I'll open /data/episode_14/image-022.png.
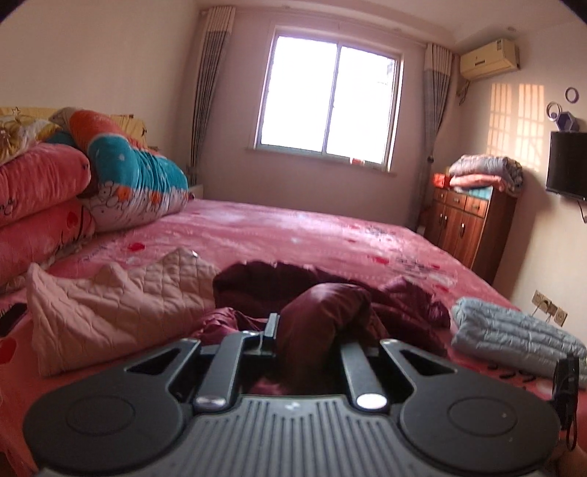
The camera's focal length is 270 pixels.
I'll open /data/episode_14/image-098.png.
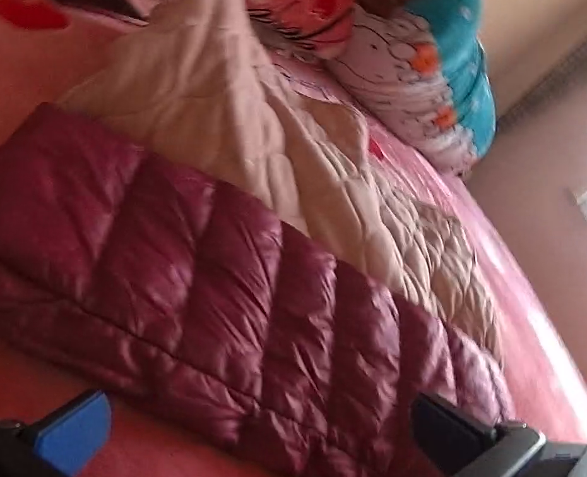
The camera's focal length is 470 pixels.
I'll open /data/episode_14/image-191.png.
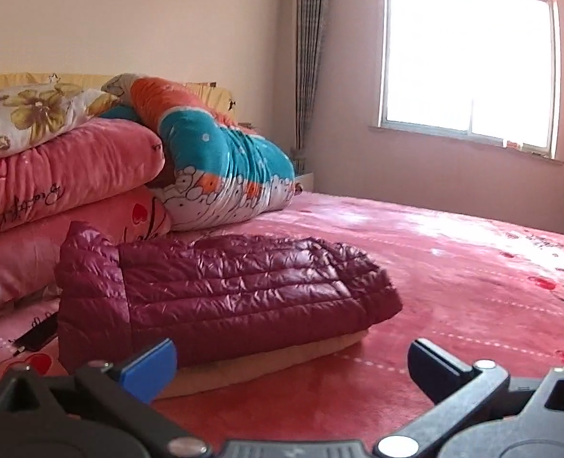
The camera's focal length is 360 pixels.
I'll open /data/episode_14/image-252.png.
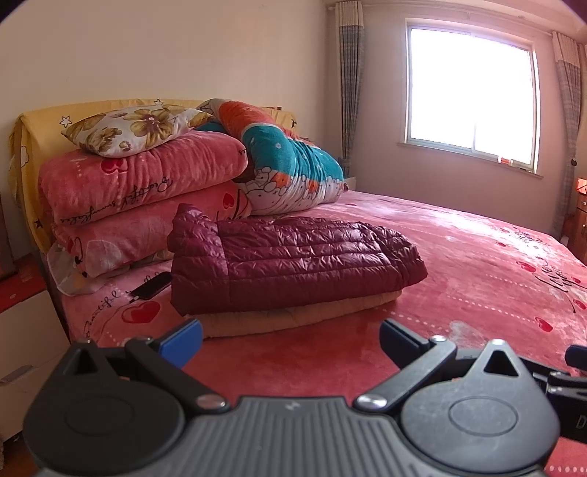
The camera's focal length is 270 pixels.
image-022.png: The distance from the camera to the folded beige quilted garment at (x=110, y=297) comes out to forty-one centimetres.
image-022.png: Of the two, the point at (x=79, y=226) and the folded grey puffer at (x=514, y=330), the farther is the point at (x=79, y=226).
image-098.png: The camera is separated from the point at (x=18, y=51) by twenty-five centimetres.
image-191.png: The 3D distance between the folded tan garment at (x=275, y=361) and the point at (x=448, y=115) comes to two hundred thirty-six centimetres.
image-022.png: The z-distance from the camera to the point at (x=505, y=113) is one hundred forty-nine centimetres.
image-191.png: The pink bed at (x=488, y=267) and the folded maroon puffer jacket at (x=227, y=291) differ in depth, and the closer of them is the folded maroon puffer jacket.
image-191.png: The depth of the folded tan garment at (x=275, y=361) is forty-eight centimetres.
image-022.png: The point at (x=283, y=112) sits two hundred thirty-two centimetres from the camera.
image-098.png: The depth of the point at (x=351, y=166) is thirty-seven centimetres.
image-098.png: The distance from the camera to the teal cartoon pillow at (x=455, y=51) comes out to seventy-five centimetres.
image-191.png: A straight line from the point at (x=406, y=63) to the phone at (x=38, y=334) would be two hundred sixty centimetres long.
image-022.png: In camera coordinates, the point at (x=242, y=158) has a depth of two hundred thirty-eight centimetres.
